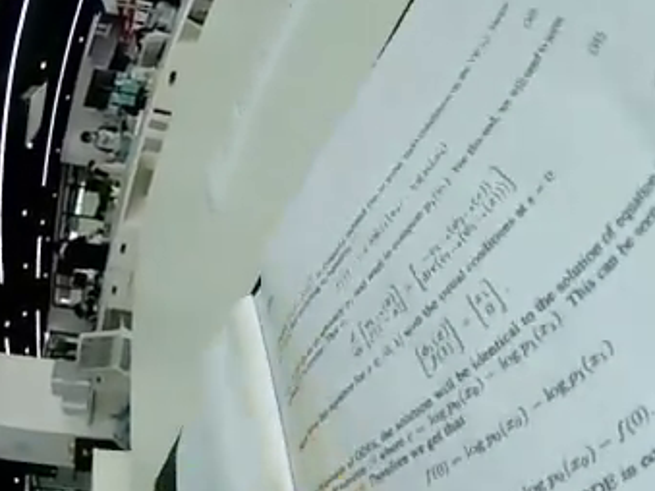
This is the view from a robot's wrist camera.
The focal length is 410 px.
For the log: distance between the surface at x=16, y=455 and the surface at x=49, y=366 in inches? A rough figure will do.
45
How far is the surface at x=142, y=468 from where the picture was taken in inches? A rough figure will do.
16
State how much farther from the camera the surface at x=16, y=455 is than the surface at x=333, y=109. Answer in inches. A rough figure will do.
114
